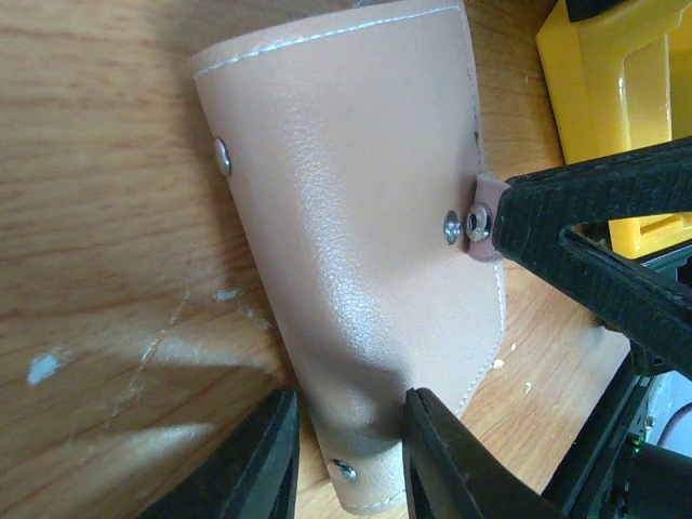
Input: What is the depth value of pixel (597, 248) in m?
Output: about 0.100m
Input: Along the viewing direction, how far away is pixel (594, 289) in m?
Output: about 0.093m
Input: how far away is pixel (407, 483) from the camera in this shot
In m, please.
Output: about 0.092m
